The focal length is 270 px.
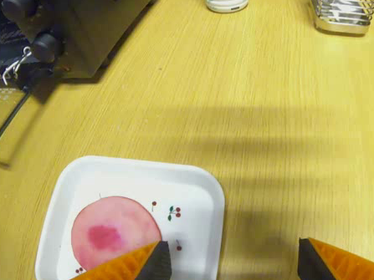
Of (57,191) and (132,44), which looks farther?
(132,44)

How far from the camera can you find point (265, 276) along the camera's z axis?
16.3cm

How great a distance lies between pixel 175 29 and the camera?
35.3 centimetres

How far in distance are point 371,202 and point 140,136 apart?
0.21 m

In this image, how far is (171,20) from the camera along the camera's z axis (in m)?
0.37

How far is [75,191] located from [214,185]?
12.8cm

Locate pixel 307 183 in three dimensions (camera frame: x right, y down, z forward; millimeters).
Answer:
(92, 39, 195)

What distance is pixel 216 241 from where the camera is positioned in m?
0.18

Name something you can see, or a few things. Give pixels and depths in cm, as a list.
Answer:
- black toaster oven (61, 3): 21.8 cm
- round wooden table (329, 141): 21.1 cm
- white square plate (187, 217): 20.1 cm

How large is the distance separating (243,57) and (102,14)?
179 millimetres

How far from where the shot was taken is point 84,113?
0.961 ft

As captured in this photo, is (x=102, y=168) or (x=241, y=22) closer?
(x=102, y=168)

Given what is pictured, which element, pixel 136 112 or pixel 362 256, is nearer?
pixel 362 256

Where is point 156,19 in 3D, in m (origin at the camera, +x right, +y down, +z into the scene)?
(-0.054, -0.210, 0.383)

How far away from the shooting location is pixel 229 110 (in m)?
0.25

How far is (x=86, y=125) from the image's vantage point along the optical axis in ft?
0.92

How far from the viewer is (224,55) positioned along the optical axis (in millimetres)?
300

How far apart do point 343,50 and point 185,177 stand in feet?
0.82
